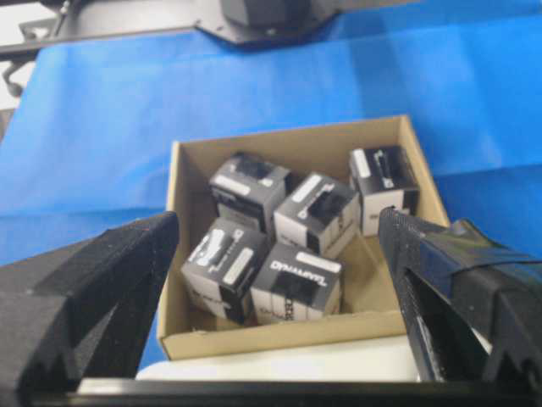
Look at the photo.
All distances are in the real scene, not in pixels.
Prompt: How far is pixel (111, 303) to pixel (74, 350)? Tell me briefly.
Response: Roughly 0.6 inches.

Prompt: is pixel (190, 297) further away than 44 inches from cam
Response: No.

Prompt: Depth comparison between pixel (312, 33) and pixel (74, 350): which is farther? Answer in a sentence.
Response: Pixel (312, 33) is deeper.

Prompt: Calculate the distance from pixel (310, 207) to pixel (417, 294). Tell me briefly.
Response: About 12.8 inches apart.

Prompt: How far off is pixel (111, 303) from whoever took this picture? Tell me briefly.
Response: Roughly 4.2 inches from the viewpoint.

